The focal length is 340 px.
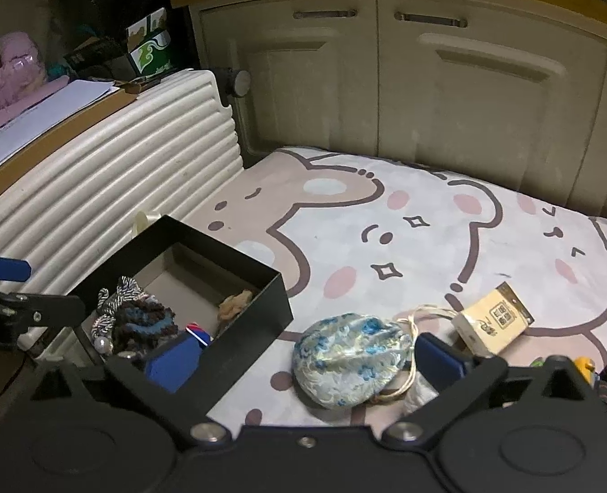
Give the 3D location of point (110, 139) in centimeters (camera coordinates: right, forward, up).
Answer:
(-24.0, 35.1, 13.4)

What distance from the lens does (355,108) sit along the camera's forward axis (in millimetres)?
534

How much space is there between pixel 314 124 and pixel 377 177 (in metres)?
0.172

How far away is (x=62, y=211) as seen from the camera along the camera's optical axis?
316 mm

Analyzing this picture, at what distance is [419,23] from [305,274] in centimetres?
39.0

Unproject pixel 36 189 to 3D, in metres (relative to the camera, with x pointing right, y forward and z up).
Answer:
(-0.295, 0.279, 0.064)

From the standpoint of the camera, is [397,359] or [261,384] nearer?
[397,359]

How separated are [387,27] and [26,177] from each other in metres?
0.520

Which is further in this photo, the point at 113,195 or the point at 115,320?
the point at 113,195

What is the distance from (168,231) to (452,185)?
16.33 inches

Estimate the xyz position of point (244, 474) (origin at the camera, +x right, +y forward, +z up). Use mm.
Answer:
(-10, 45, -37)

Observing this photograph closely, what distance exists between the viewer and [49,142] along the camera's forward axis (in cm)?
29.3

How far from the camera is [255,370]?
0.298 m

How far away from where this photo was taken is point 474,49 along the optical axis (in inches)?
14.59

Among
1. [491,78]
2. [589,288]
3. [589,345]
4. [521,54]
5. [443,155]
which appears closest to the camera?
[589,345]

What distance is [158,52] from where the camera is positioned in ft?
1.885

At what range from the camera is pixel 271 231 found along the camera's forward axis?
0.448 meters

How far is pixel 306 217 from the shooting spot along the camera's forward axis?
0.459 meters

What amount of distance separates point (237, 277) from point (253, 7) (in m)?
0.469

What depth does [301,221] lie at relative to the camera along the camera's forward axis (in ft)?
1.493

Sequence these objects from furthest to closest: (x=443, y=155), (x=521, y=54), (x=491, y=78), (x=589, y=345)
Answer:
(x=443, y=155) → (x=491, y=78) → (x=521, y=54) → (x=589, y=345)

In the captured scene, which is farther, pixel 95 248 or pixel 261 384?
pixel 95 248

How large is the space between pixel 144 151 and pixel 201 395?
1.052 ft
